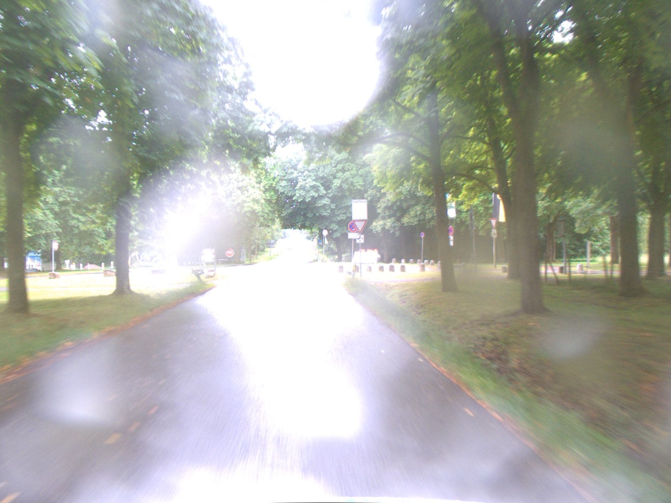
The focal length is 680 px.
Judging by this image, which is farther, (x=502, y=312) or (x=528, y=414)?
(x=502, y=312)

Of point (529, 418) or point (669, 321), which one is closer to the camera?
point (529, 418)

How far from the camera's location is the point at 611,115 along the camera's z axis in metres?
21.8

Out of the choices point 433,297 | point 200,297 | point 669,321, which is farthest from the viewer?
point 433,297

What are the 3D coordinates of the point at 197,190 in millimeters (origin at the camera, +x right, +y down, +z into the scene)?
(-5887, -2478, 28837)

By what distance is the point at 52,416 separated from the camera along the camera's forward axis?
6.30m

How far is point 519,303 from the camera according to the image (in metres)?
19.7

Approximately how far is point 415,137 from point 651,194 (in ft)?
39.2

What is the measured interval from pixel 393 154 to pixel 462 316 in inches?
553

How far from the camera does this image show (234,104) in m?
28.1

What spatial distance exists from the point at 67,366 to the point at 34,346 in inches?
70.4

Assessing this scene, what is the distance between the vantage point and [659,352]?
10.4m

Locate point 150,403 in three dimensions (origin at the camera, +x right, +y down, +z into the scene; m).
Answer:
(-1.84, 1.44, 6.69)

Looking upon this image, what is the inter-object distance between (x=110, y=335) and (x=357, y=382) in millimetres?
6782

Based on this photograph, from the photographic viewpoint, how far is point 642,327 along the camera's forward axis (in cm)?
1329

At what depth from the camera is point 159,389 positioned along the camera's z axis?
7.42 metres

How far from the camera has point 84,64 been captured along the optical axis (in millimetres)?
11182

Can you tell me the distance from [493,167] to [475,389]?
1062 inches

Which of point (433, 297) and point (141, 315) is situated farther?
point (433, 297)

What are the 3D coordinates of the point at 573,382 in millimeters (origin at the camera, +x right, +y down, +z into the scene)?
(3464, 1821, 9949)

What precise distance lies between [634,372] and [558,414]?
13.0 feet

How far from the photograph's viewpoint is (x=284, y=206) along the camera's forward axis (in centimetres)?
7625

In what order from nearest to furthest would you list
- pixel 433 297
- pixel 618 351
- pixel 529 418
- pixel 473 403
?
pixel 529 418, pixel 473 403, pixel 618 351, pixel 433 297
